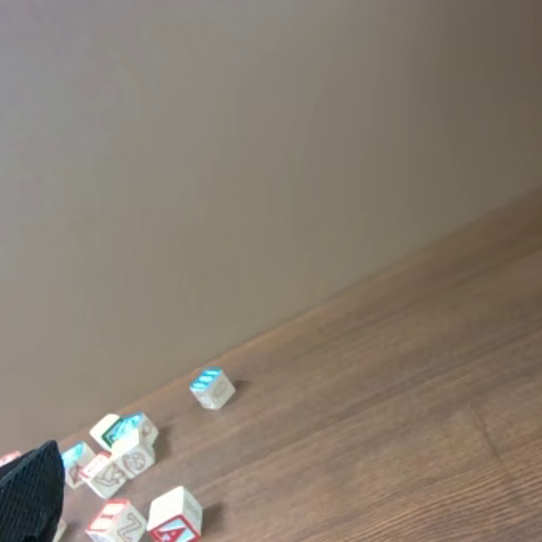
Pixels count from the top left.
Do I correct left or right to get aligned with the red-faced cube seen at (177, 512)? left
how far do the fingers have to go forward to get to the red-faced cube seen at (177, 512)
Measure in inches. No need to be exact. 8
